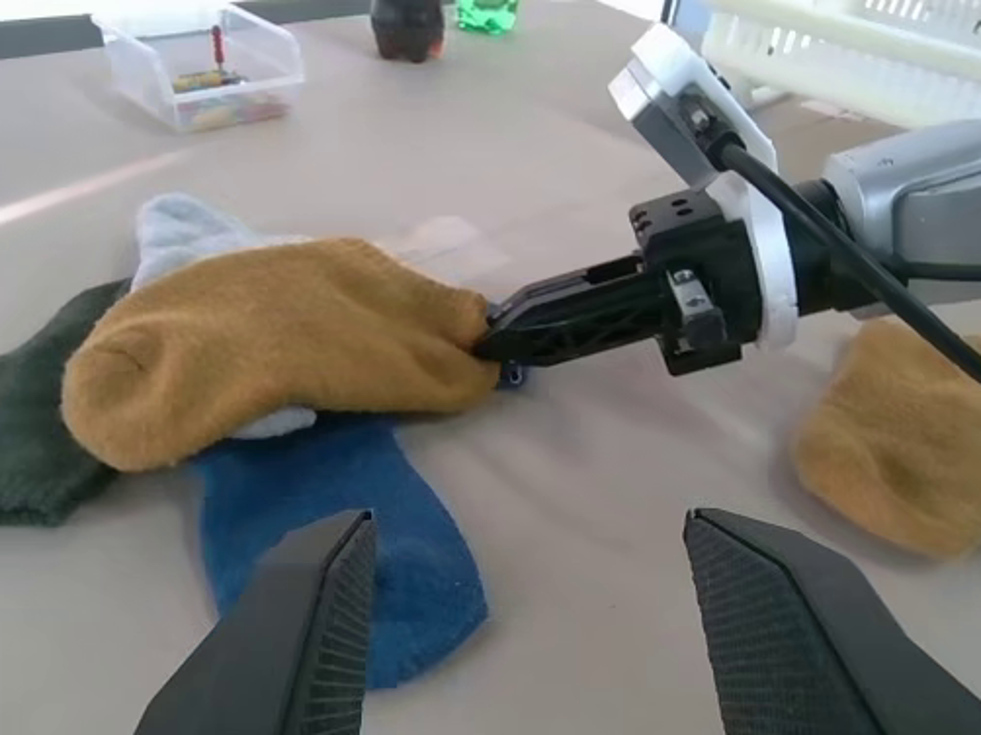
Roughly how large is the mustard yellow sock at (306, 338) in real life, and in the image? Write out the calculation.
Real span: about 15.6 cm
Endpoints: (65, 384), (486, 305)
Span in the image = sqrt((486 - 65)^2 + (384 - 305)^2) = 428 px
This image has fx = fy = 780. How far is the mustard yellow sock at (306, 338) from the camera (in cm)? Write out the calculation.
Distance from the camera = focal length * real span / span in the image = 780 * 15.6 / 428 = 28.4 cm
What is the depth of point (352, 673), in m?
0.09
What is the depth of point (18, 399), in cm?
26.9
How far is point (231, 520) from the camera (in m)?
0.24
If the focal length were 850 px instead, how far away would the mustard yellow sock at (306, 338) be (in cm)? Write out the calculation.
Distance from the camera = focal length * real span / span in the image = 850 * 15.6 / 428 = 31.0 cm
